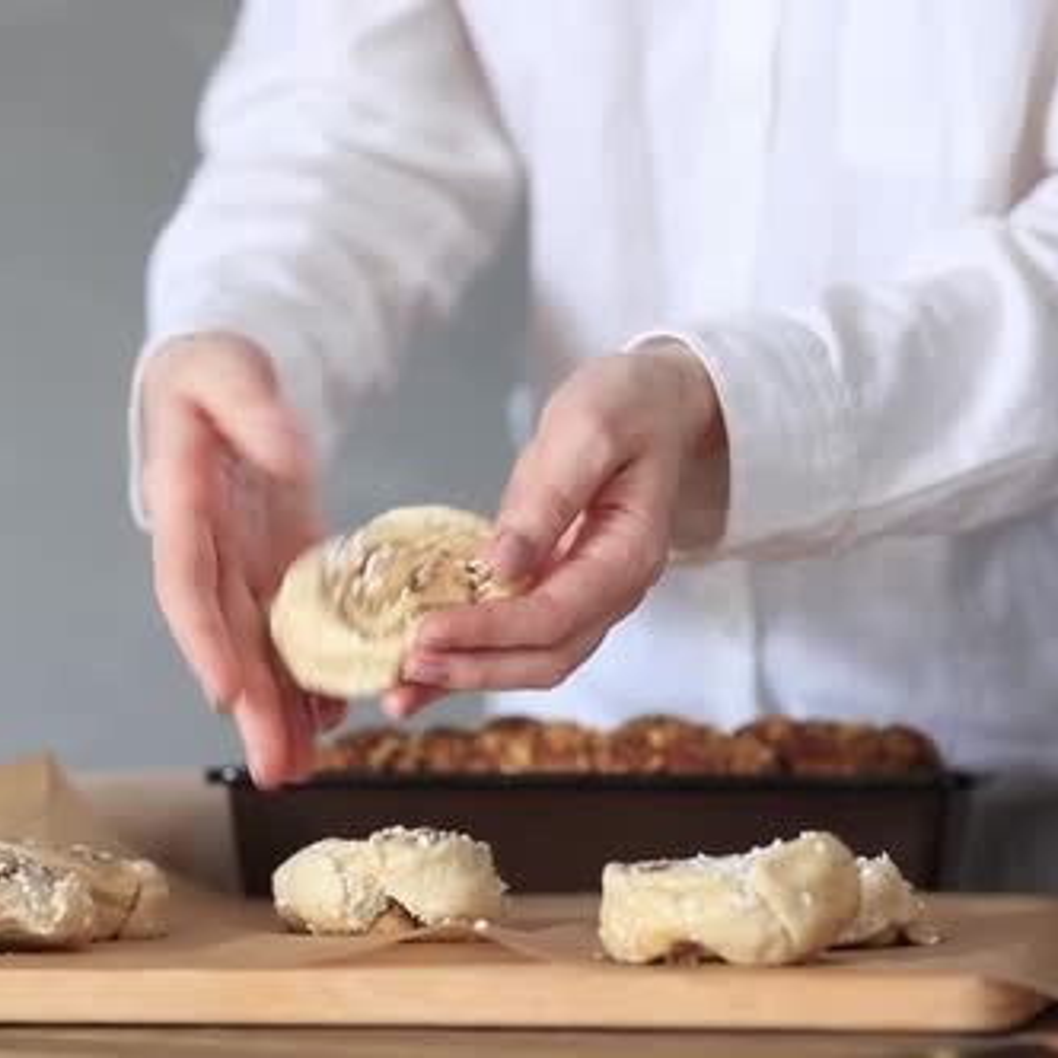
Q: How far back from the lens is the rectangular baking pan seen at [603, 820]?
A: In camera coordinates, the rectangular baking pan seen at [603, 820] has a depth of 1719mm.
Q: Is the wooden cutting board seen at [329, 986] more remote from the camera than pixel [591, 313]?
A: no
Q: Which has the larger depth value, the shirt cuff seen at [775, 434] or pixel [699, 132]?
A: Of the shirt cuff seen at [775, 434] and pixel [699, 132], the camera is farther from pixel [699, 132].
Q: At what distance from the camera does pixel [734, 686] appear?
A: The estimated depth of pixel [734, 686] from the camera is 1927mm.
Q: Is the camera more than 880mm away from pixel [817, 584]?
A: yes
